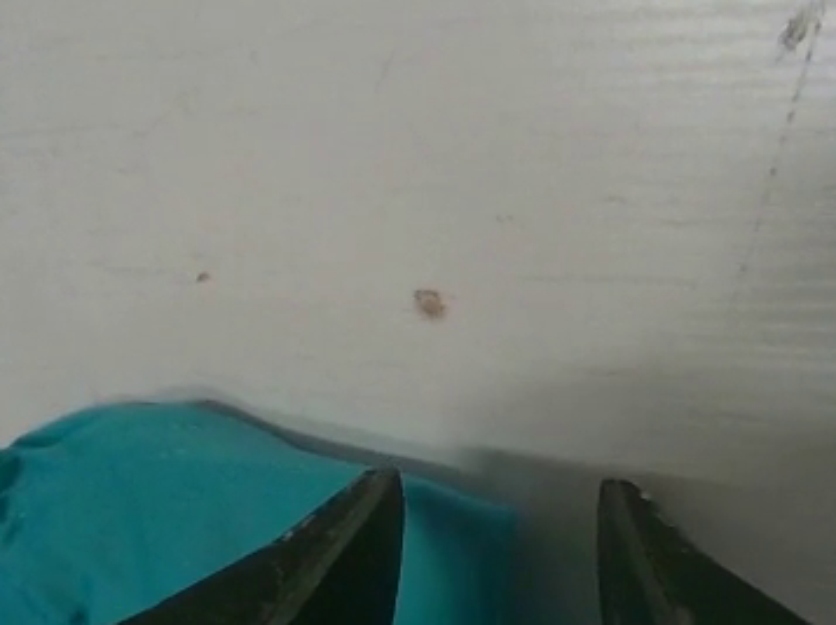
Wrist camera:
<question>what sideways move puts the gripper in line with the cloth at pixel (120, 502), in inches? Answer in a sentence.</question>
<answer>The left/right displacement of the cloth at pixel (120, 502) relative to the tool tip is 3.5 inches to the left.</answer>
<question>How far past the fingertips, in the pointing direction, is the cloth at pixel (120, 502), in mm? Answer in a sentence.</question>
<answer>The gripper's remaining advance to be level with the cloth at pixel (120, 502) is 32 millimetres.</answer>
